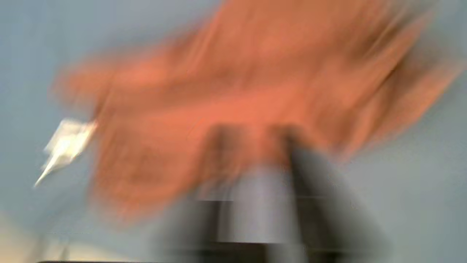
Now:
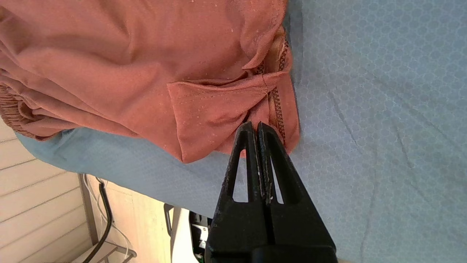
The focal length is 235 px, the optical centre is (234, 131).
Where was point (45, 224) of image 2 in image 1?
out of view
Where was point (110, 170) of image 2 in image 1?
[104, 240]
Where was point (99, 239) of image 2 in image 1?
out of view
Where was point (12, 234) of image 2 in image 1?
out of view
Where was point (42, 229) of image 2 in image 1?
out of view
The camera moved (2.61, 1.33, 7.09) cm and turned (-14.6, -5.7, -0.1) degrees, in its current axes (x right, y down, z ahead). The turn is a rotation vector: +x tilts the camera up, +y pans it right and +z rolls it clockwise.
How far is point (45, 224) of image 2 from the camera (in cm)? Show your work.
Match in image 1: out of view, so can't triangulate
Depth by eye ~ 142.3 cm
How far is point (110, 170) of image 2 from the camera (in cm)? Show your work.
Match in image 1: (104, 240)
Lens distortion: small
Corrected for the turn = (104, 240) rotated by (14.6, 5.7, 0.1) degrees = (141, 170)
Parallax in x = 141 - 110 = 31 px
Pixels from centre = 141 - 234 = -93 px
Depth = (focal length * move right - pixels from centre * move ahead) / parallax = (235 * 2.61 - (-93) * 7.09) / 31 = (613.35 - (-659.37)) / 31 = 1272.72 / 31 = 41.1 cm
